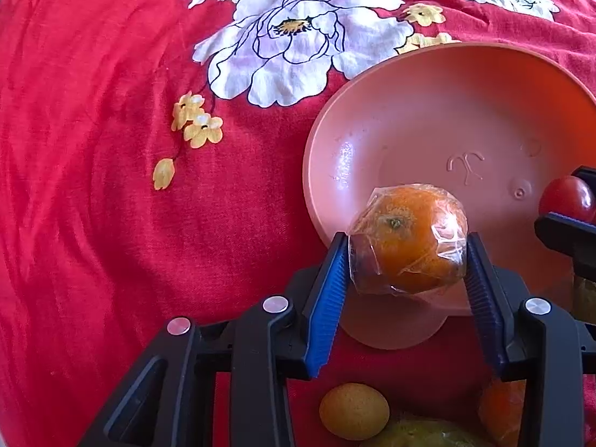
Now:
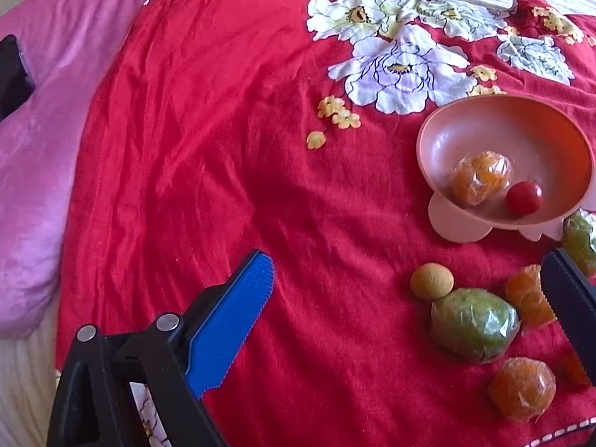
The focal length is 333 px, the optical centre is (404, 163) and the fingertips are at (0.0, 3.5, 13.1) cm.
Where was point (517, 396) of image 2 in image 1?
out of view
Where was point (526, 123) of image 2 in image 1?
[499, 89]
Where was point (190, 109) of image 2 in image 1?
[33, 156]
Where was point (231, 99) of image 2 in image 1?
[81, 123]
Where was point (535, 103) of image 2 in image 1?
[510, 53]
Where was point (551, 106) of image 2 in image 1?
[536, 55]
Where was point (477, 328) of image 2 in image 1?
out of view
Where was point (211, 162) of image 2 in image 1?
[62, 225]
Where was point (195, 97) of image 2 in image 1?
[36, 138]
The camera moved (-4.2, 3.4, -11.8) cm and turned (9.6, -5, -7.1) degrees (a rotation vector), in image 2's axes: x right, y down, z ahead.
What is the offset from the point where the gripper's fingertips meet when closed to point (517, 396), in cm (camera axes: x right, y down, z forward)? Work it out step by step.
In image 1: out of view, so can't triangulate
Estimated depth ≈ 14.3 cm
Right of the camera ≈ 6.2 cm
Down from the camera ≈ 12.9 cm
From the fingertips = (right, down, depth) - fingertips = (6.2, 12.9, 14.3) - (0.0, 3.5, 13.1) = (6.2, 9.4, 1.2) cm
Between the fingers? no
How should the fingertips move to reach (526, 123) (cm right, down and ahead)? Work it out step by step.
In image 1: (499, 89)
Lens distortion: small
Corrected for the turn = (499, 89) rotated by (-9.6, 5, 7.1) degrees = (534, 159)
Parallax in y = 159 - 123 = 36 px
Pixels from centre = 159 - 163 = -4 px
Depth = (focal length · move down - pixels from centre · move ahead) / parallax = (333 · 3.4 - (-4) · (-11.8)) / 36 = (1132.2 - 47.2) / 36 = 1085 / 36 = 30.1 cm
Right of the camera ≈ 11.6 cm
Down from the camera ≈ -3.8 cm
From the fingertips = (right, down, depth) - fingertips = (11.6, -3.8, 30.1) - (0.0, 3.5, 13.1) = (11.6, -7.3, 17.0) cm
Between the fingers? no
